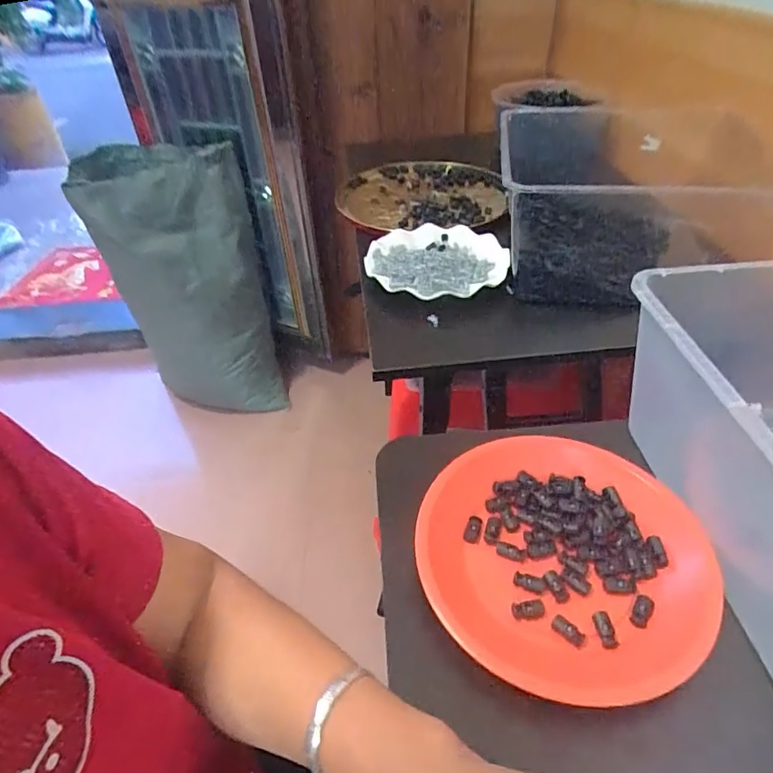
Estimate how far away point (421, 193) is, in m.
0.871
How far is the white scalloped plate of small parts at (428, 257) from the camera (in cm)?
68.0
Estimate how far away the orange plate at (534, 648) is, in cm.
36.0
